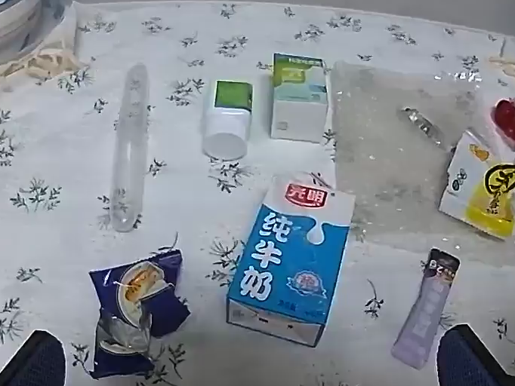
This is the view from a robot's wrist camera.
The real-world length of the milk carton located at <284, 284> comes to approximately 11cm.
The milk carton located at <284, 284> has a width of 6cm.
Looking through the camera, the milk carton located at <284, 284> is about 29cm away.
